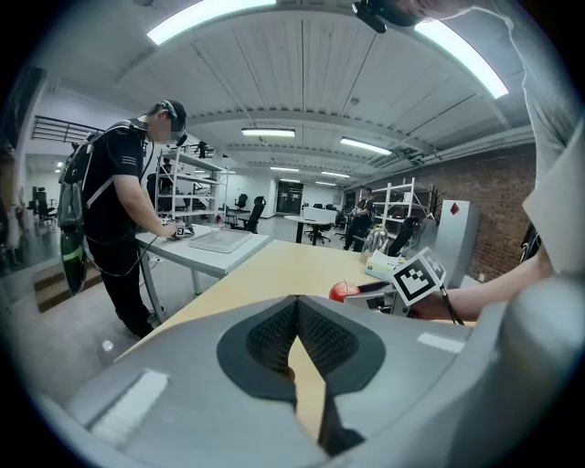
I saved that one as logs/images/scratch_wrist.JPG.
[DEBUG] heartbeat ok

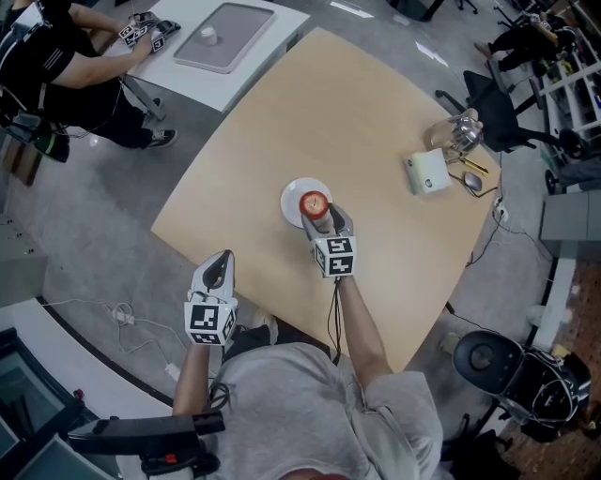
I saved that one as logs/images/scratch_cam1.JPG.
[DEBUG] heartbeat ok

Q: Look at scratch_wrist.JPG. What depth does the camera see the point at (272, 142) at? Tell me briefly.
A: 371cm, roughly.
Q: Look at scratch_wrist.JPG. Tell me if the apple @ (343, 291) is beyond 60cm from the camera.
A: no
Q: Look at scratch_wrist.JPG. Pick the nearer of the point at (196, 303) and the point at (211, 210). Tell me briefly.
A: The point at (196, 303) is closer to the camera.
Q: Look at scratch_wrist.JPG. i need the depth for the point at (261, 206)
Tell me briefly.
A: About 222cm from the camera.
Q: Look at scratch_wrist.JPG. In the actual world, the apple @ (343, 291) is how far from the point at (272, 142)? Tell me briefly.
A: Estimated: 447cm.
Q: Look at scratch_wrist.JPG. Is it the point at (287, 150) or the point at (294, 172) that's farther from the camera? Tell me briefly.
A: the point at (294, 172)
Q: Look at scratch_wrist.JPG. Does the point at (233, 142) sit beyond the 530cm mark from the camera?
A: no
